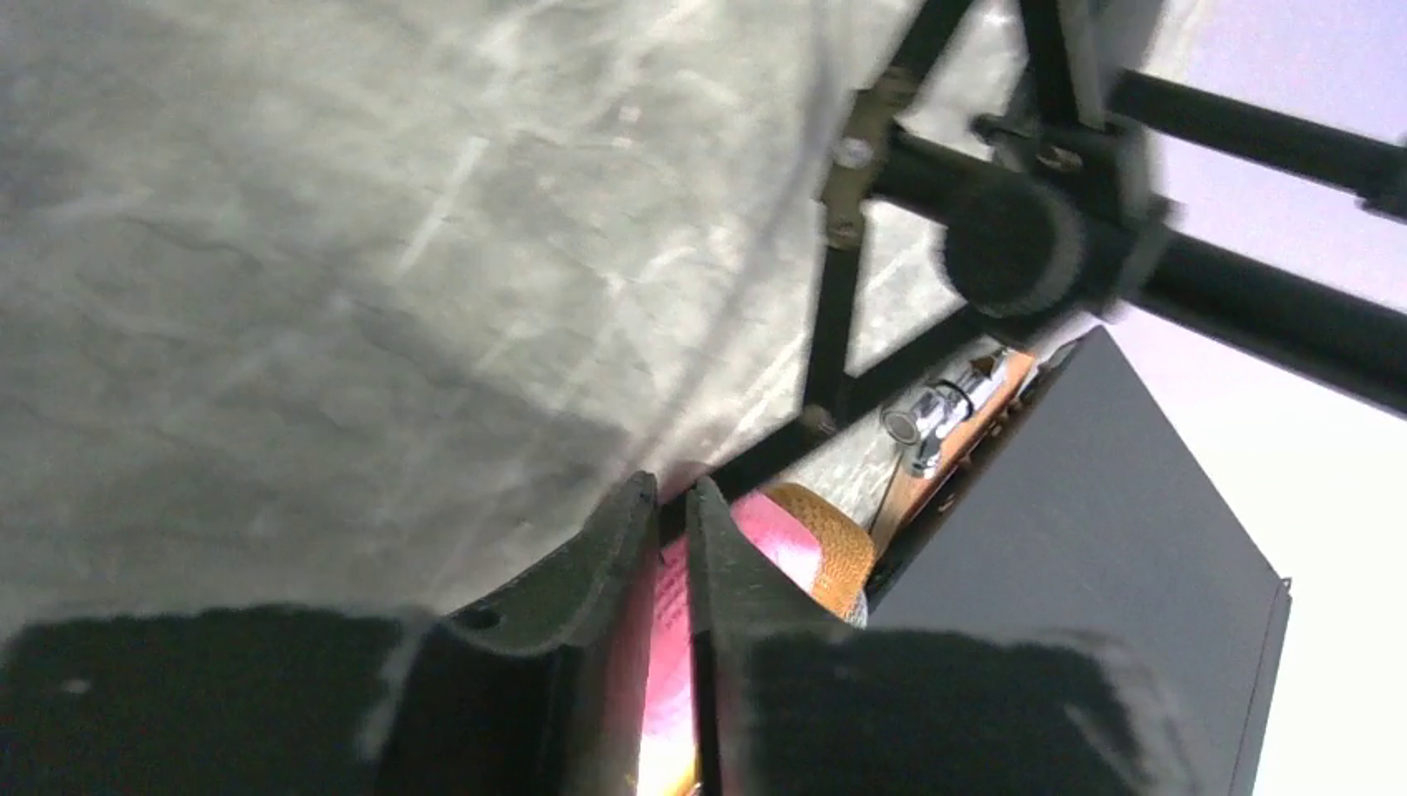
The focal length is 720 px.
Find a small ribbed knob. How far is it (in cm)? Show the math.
Location: (1012, 244)
Edges: (984, 313), (1043, 186)
Size in pixels = √((1043 − 984)² + (313 − 186)²) = 140 px
Physical size ≈ 2.2 cm
Distance from the camera = focal length × physical size ÷ size in pixels = 720 × 2.2 ÷ 140 = 11.3 cm
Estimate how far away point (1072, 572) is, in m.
0.463
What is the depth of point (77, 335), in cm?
7.0
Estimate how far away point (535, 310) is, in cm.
11.8
